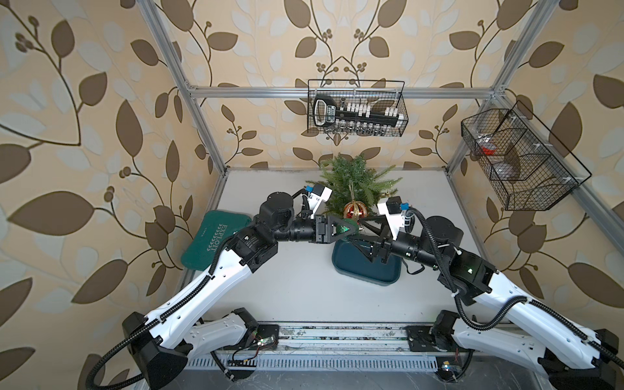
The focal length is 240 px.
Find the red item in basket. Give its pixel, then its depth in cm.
(487, 152), 83.7 cm
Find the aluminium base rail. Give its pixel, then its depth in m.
(319, 338), 0.764 m
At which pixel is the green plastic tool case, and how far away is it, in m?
(215, 227), 0.964 m
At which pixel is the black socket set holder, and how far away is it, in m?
(357, 117), 0.851 m
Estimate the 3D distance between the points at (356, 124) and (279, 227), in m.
0.544
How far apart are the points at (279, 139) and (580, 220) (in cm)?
106.6
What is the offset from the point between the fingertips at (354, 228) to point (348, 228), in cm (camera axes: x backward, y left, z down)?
3.3, 1.8, -0.5
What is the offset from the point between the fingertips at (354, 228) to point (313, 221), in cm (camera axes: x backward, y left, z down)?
4.0, 10.1, -2.2
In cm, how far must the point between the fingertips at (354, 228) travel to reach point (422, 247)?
17.1
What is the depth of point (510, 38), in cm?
80.8
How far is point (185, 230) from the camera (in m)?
0.966
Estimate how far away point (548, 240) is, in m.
0.736
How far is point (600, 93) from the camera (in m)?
0.604
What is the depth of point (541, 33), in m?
0.764
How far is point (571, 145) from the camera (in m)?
0.653
